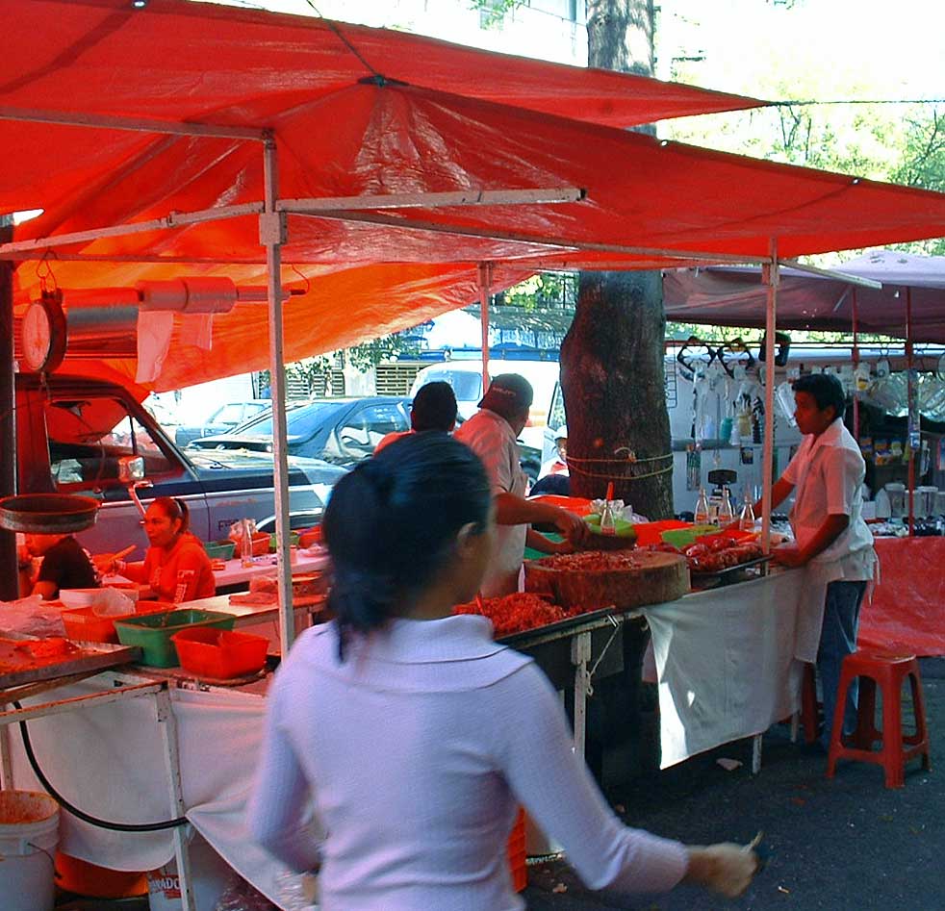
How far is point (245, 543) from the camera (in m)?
7.695
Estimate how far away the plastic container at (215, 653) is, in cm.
439.5
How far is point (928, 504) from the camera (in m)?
12.164
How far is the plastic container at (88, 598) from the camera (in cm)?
539.1
